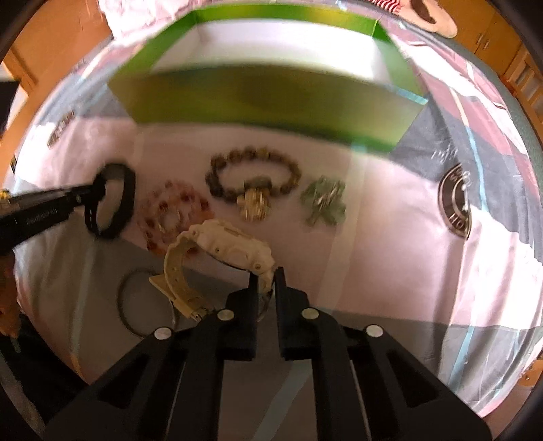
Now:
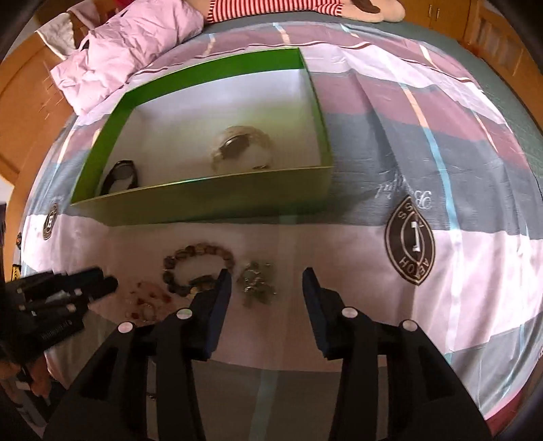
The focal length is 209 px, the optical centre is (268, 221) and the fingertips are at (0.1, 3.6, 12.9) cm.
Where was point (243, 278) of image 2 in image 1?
[311, 192]
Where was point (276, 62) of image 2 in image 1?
[353, 24]
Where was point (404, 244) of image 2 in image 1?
[455, 202]
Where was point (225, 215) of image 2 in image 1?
[293, 128]
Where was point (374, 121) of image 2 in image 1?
[430, 101]
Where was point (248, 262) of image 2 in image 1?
[317, 178]
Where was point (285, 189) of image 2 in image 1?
[365, 115]
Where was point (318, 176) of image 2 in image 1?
[405, 111]
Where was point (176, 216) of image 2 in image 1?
[233, 117]
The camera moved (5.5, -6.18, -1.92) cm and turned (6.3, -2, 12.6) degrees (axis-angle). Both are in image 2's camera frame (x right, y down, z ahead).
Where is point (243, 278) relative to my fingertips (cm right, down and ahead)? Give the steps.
Match in image 1: (311, 192)
Lens distortion: small
With the camera's turn undone = (311, 192) rotated by (-6.3, 2, -12.6) degrees = (313, 205)
Disparity in y = 205 - 278 = -73 px
Pixels from centre = 205 - 221 = -16 px
Depth = (focal length * move down - pixels from centre * move ahead) / disparity = (209 * (-6.18) - (-16) * (-1.92)) / (-73) = (-1291.62 - 30.72) / (-73) = -1322.34 / (-73) = 18.1 cm
Right of the camera: about -2.2 cm
Down from the camera: about 5.1 cm
Offset = (right, down, depth) - fingertips = (-2.2, 5.1, 18.1) - (0.1, 3.6, 12.9) = (-2.3, 1.5, 5.2) cm
If I closed now, would that point be between the fingertips? no
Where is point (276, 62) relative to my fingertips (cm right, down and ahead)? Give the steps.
Match in image 1: (353, 24)
Lens distortion: too large to triangulate
Depth: about 22.0 cm
Right of the camera: about 1.1 cm
Down from the camera: about -21.1 cm
Offset = (right, down, depth) - fingertips = (1.1, -21.1, 22.0) - (0.1, 3.6, 12.9) = (1.0, -24.7, 9.1) cm
If I closed now, would that point be between the fingertips? no
